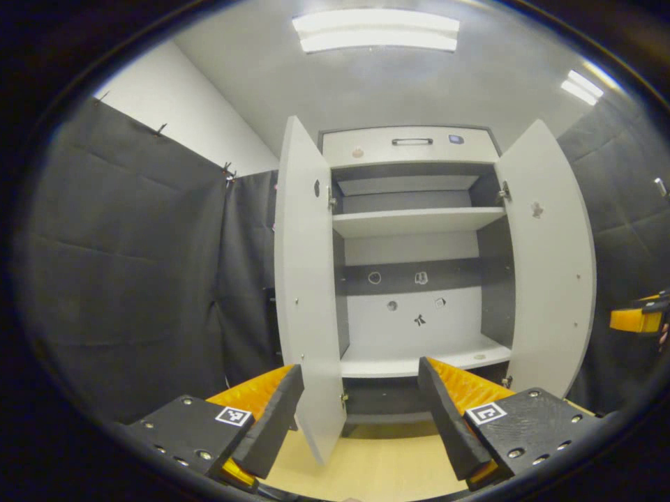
Prompt: For the spot at (181,354) and the spot at (241,257), which is farther from the camera?
Response: The spot at (241,257).

Prompt: Say which is more distant from the camera: the spot at (238,361) or the spot at (453,304).
Response: The spot at (238,361).

Prompt: Distance from the spot at (241,257) to the spot at (262,261)?
Response: 3.5 in.

Prompt: Which is farther away in this picture, the spot at (262,261) or the spot at (467,288)?
Response: The spot at (262,261).

Prompt: Compute the depth of the spot at (239,250) in camera coordinates.
Response: 31.4 in.

